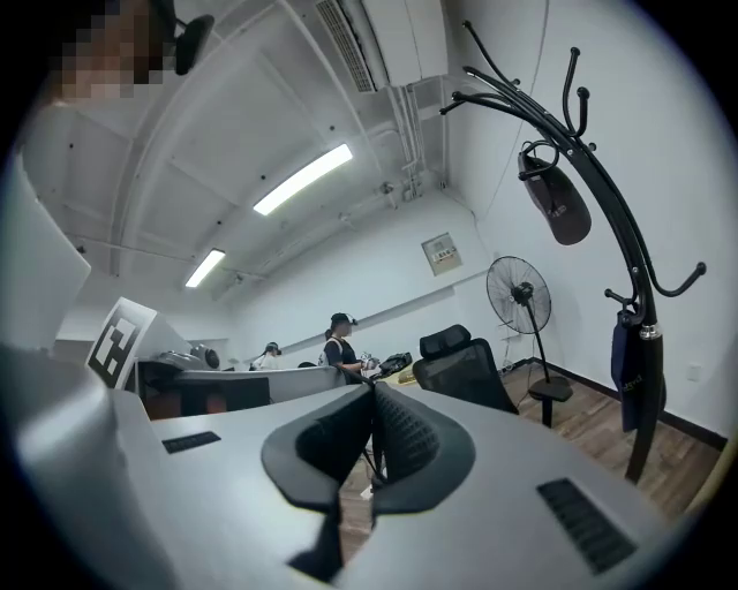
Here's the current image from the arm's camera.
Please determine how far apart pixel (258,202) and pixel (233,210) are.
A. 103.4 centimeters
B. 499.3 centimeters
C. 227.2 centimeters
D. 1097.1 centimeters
A. 103.4 centimeters
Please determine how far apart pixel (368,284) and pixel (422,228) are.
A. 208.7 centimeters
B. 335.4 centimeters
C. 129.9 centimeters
C. 129.9 centimeters
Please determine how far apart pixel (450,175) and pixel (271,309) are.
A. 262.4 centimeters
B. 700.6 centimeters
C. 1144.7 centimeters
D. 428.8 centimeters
D. 428.8 centimeters
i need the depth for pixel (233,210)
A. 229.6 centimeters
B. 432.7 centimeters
A. 229.6 centimeters
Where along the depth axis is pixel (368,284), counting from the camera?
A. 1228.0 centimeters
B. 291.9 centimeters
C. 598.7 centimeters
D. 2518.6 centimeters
B. 291.9 centimeters
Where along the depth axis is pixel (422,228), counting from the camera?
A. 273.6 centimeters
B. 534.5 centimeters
A. 273.6 centimeters
